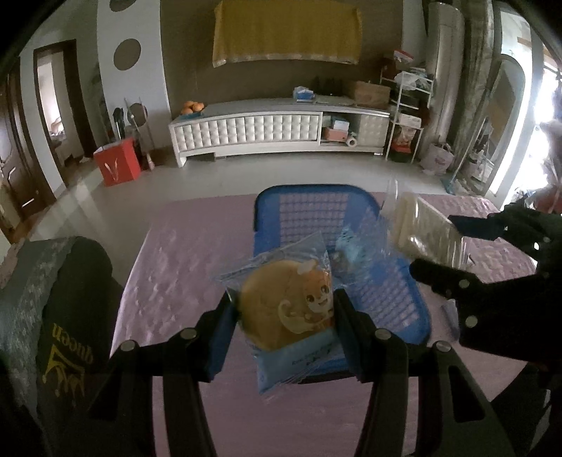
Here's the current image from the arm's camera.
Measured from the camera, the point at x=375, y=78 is 1.4 m away.
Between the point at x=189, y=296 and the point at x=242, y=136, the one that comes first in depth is the point at x=189, y=296.
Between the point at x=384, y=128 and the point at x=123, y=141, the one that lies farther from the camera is the point at x=384, y=128.
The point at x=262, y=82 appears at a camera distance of 1.4 m.
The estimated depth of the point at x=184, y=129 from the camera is 1.3 m.
